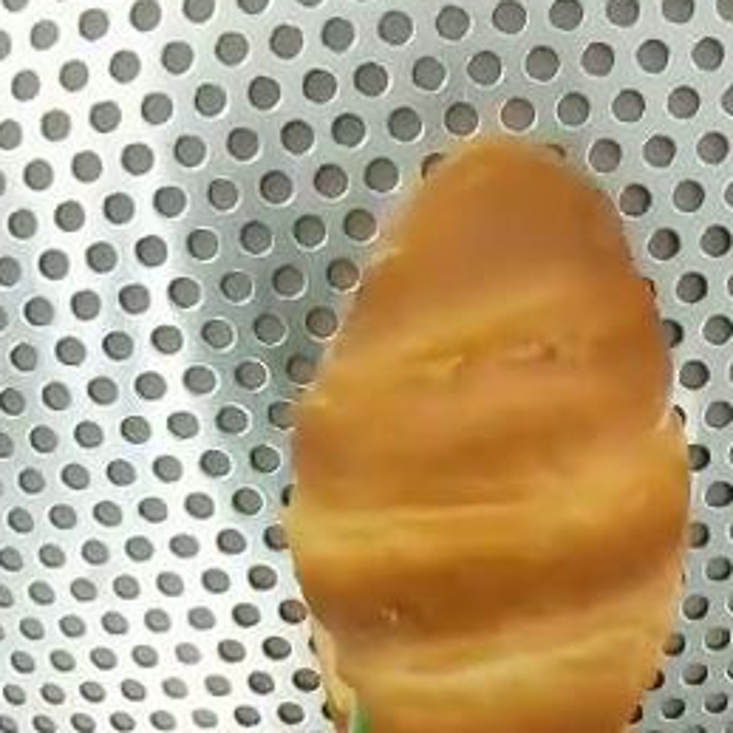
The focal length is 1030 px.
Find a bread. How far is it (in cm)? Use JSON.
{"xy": [488, 513], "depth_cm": 11.1}
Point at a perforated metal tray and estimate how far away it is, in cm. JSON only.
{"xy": [52, 69], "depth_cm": 13.5}
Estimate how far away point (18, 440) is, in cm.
15.5
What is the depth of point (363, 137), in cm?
14.3
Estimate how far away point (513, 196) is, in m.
0.114
